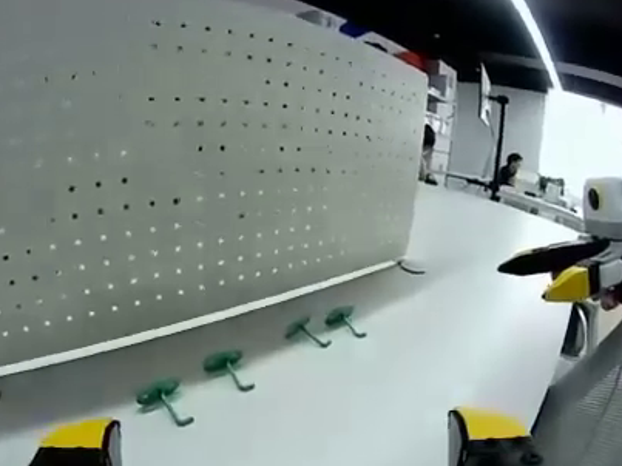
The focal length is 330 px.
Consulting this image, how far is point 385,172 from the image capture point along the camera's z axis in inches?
20.51

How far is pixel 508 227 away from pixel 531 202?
7.681 feet

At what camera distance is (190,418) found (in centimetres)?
22.6

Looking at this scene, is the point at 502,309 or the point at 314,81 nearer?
the point at 314,81

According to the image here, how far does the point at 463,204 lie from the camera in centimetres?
147.2

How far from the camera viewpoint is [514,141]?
4.44 meters

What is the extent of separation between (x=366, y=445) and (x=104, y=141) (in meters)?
0.35

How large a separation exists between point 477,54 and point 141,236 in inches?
209.25

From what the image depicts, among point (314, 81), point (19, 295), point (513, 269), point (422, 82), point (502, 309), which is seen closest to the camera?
point (19, 295)

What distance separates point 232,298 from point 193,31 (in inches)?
12.22

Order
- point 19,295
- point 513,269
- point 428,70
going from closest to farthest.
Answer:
point 19,295
point 513,269
point 428,70

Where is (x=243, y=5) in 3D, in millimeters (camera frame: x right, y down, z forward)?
(-66, -249, 286)

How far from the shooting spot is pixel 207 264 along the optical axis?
353 millimetres

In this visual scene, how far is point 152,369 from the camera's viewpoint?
0.28 m

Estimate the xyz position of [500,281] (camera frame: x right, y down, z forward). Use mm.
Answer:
(399, 90, 595)

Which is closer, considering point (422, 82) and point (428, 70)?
point (422, 82)

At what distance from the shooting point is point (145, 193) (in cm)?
28.4

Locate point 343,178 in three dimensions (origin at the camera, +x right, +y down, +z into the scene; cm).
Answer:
(4.6, -7.8, 45.9)

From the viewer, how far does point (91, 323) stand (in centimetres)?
27.2

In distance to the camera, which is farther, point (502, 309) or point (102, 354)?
point (502, 309)

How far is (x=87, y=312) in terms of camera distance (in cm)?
26.7

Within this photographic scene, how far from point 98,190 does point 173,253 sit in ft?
0.35

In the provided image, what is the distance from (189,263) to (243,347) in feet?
0.36
